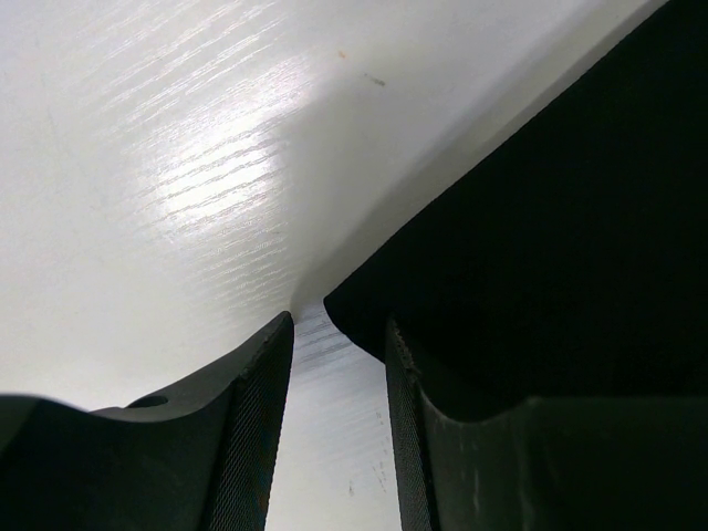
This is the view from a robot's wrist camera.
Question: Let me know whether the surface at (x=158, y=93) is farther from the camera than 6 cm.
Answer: yes

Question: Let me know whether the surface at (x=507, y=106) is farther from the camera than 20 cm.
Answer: no

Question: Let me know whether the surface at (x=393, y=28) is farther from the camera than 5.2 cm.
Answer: yes

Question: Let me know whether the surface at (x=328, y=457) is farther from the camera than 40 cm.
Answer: no

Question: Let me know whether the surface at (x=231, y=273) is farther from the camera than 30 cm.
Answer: no

